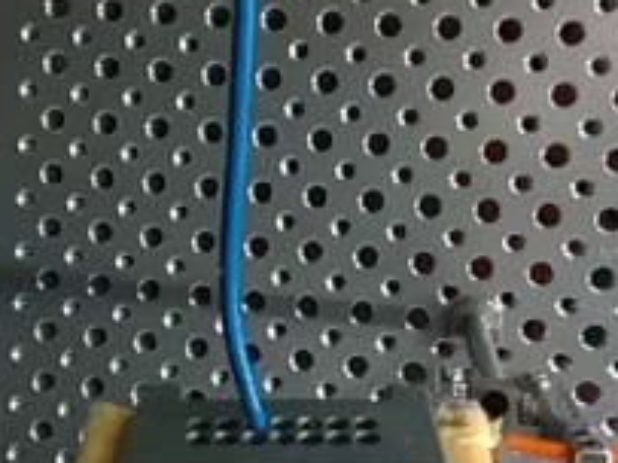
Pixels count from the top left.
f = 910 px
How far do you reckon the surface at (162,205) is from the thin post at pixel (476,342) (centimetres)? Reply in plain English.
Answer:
As the crow flies, the surface at (162,205) to the thin post at pixel (476,342) is 12.1cm.
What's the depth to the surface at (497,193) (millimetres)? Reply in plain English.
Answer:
The estimated depth of the surface at (497,193) from the camera is 315mm.
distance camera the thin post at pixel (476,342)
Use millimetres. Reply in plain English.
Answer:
The thin post at pixel (476,342) is at a depth of 294mm.
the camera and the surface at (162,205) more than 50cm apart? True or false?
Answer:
false
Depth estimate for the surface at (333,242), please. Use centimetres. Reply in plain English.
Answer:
Along the camera's viewing axis, the surface at (333,242) is 32.1cm out.
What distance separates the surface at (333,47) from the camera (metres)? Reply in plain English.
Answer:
In this image, the depth of the surface at (333,47) is roughly 0.319m.
